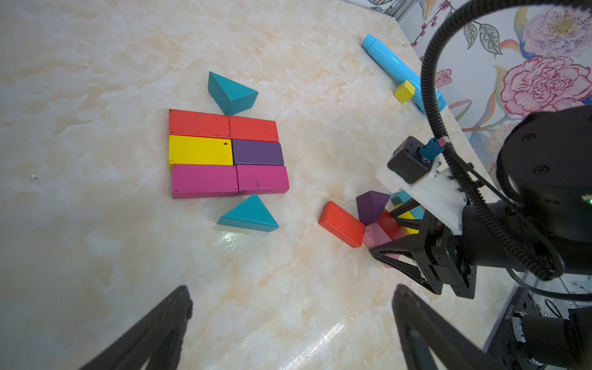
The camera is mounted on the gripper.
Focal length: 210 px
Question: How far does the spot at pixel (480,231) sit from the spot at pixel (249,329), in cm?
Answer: 22.4 centimeters

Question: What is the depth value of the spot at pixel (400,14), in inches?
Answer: 26.7 inches

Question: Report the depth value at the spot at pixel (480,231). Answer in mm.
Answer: 185 millimeters

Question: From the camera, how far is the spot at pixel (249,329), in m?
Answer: 0.190 meters

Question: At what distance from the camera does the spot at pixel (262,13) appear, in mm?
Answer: 365 millimeters

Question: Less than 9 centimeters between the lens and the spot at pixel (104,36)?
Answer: No

